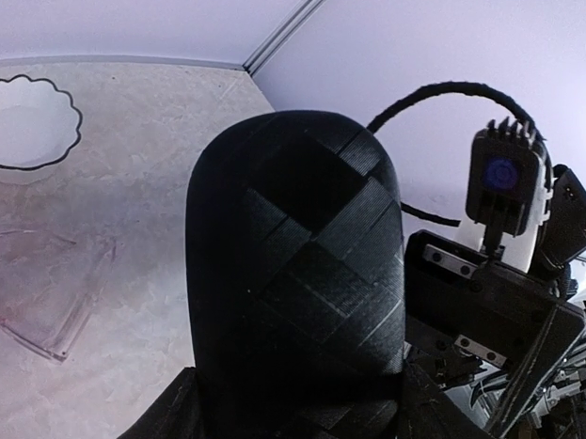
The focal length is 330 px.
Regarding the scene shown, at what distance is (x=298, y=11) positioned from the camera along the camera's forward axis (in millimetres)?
680

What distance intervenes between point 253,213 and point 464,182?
658mm

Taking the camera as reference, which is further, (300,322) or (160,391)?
(160,391)

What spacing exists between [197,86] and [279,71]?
27.9 centimetres

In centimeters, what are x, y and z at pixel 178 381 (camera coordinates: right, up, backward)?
(-3.2, -4.5, -8.2)

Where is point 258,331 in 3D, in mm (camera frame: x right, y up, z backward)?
(-8, -27, -77)

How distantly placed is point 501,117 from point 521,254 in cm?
52.7

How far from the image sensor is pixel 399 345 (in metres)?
0.082

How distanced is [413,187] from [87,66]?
0.662 m

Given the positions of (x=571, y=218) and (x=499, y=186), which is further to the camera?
(x=571, y=218)

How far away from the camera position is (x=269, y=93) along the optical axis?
0.809 metres

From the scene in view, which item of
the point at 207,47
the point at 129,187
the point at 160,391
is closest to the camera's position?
the point at 160,391

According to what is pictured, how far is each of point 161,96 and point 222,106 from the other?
13.3 centimetres

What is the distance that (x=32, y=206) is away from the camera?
271 millimetres

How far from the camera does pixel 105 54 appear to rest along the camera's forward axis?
462 millimetres

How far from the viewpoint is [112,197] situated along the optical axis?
1.146 ft

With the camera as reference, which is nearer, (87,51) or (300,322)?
(300,322)

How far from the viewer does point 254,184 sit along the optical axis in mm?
78

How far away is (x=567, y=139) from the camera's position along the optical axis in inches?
18.88

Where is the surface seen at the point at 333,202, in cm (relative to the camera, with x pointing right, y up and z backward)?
(1.0, 0.4, -8.0)

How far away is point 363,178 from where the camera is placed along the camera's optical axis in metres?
0.081

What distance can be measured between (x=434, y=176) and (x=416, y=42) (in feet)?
0.940

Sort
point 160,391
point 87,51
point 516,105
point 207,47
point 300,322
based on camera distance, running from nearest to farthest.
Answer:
point 300,322
point 516,105
point 160,391
point 87,51
point 207,47
